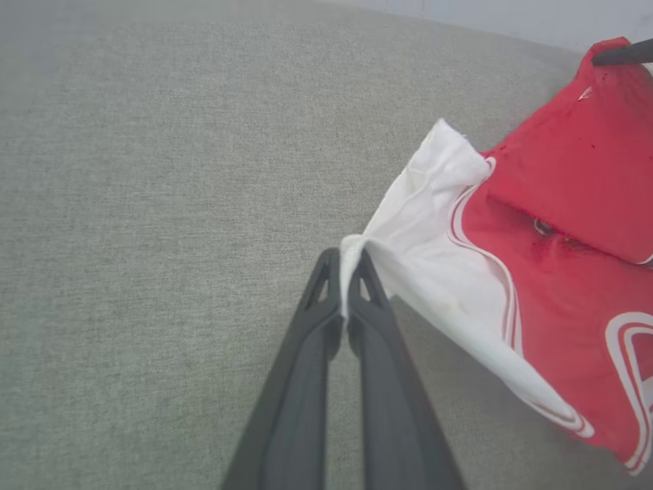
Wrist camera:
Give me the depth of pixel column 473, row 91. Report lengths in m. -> Roughly 0.304 metres
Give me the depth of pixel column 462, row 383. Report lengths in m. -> Roughly 0.190 metres
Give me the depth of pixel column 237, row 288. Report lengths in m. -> Roughly 0.187 metres
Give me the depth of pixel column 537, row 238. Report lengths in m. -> Roughly 0.227 metres
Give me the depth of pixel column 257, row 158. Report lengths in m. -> Roughly 0.224 metres
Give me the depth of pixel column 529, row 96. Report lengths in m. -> Roughly 0.320 metres
